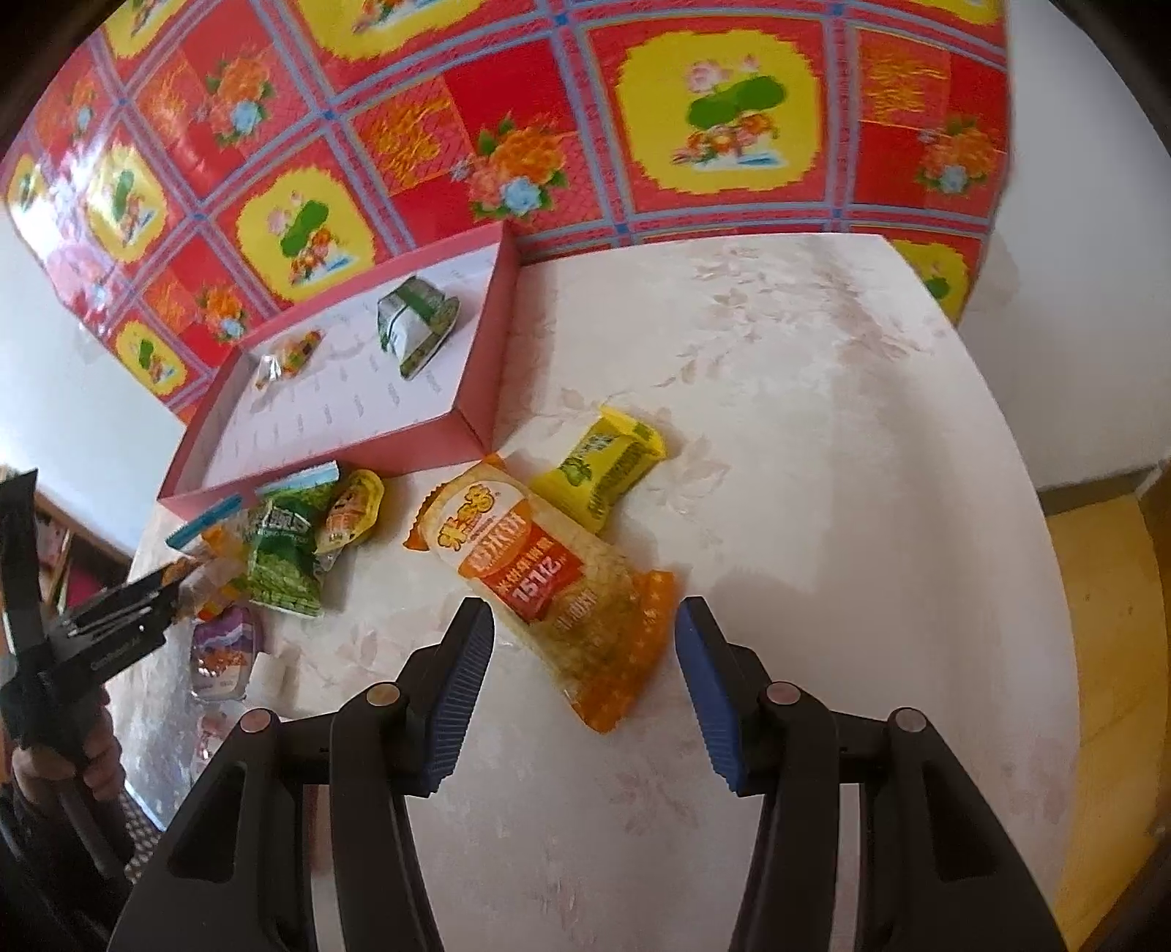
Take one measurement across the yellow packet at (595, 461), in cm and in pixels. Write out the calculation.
Actual span ≈ 2.5 cm
Endpoints: (576, 444), (628, 490)
Apparent span = √((628 − 576)² + (490 − 444)²) = 69 px
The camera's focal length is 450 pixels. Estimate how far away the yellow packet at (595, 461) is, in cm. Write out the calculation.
Depth = focal length × actual span ÷ apparent span = 450 × 2.5 ÷ 69 = 16.3 cm
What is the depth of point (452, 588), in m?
0.16
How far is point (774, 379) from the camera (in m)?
0.17
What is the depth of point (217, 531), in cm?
17.6
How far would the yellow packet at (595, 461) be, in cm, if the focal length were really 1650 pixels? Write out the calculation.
Depth = focal length × actual span ÷ apparent span = 1650 × 2.5 ÷ 69 = 59.8 cm
